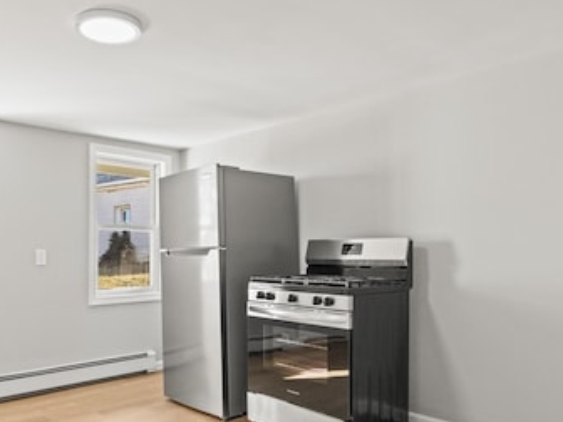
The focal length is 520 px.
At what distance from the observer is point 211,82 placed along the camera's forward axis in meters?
3.25

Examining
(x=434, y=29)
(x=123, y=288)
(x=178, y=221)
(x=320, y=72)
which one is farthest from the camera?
(x=123, y=288)

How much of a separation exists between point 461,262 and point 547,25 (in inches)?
52.1

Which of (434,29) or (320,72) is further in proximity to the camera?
(320,72)

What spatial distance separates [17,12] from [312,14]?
1313 mm

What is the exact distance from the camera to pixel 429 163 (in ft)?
11.3

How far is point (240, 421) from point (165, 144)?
2.68 m

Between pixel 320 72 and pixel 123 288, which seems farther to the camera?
pixel 123 288

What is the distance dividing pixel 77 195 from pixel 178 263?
3.94ft

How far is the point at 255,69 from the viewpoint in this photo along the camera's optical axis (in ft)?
10.0

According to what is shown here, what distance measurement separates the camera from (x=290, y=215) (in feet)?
13.3

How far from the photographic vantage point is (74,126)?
4.08 m

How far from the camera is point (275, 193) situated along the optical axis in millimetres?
3951

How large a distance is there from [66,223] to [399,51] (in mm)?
2908

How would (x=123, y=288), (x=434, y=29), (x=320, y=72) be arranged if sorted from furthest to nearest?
(x=123, y=288) → (x=320, y=72) → (x=434, y=29)

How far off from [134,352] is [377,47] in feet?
11.0

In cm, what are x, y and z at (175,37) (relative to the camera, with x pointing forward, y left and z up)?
(256, 54, 86)

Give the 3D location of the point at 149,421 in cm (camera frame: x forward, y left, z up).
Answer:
(332, 89, -142)

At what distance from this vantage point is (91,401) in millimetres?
3702

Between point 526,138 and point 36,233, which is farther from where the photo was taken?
point 36,233

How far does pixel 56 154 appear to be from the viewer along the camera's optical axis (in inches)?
163

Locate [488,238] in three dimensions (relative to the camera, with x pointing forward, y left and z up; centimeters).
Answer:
(317, -117, -17)

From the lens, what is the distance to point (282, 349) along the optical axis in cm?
324
